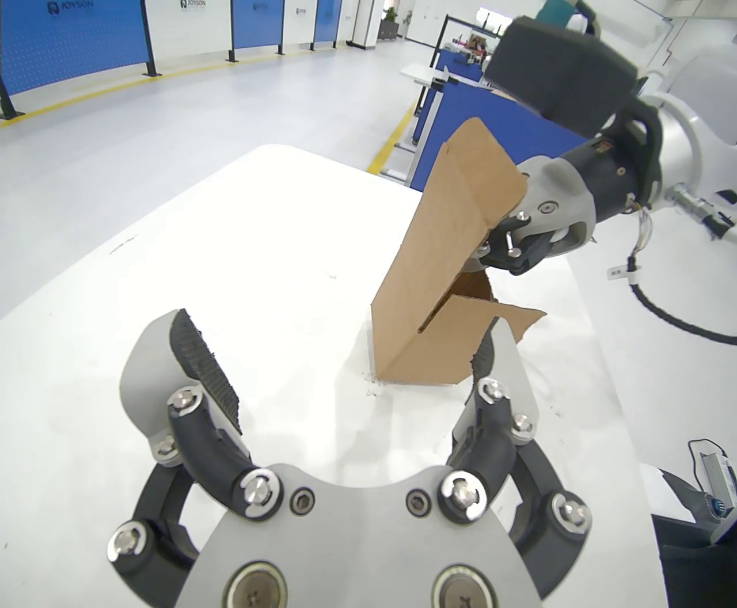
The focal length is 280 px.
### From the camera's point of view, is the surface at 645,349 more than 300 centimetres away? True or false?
False

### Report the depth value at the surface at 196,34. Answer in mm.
Approximately 2813 millimetres

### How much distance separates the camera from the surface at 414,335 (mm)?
Approximately 187 millimetres

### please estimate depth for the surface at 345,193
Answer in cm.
Approximately 45.1 centimetres

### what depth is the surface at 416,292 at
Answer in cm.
Approximately 18.9 centimetres

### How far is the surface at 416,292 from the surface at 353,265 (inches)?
Approximately 6.6 inches

